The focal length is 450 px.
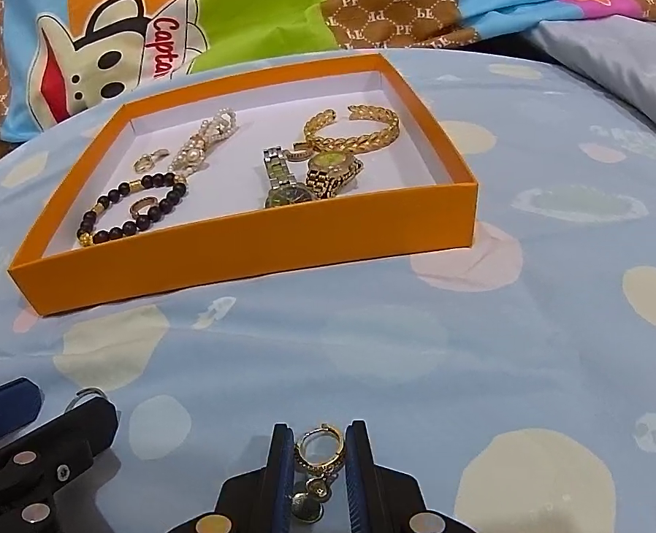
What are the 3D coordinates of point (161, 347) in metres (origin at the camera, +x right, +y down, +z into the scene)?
(-0.063, 0.030, 0.162)

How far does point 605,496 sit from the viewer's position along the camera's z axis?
9.9 cm

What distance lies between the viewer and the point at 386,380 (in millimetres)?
141

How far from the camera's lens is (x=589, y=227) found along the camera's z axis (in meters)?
0.186

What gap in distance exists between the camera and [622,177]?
0.215 metres

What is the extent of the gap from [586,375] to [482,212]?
0.095 metres

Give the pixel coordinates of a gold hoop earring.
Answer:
(319, 444)

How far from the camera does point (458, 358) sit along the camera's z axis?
5.64 inches

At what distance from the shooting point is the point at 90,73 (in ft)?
1.349

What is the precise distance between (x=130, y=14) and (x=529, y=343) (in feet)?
1.618

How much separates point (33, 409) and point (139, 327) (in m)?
0.057

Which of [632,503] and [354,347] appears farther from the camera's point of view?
[354,347]

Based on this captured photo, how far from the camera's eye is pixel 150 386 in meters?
0.150

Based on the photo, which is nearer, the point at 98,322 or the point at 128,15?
the point at 98,322

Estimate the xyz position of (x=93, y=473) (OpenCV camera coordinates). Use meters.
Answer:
(-0.080, 0.068, 0.126)

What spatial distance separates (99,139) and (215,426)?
238mm

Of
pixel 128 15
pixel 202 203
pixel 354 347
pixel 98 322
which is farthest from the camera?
pixel 128 15

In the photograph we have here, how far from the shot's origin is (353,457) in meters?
0.095

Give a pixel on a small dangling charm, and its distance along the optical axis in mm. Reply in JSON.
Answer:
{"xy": [310, 506], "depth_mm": 109}
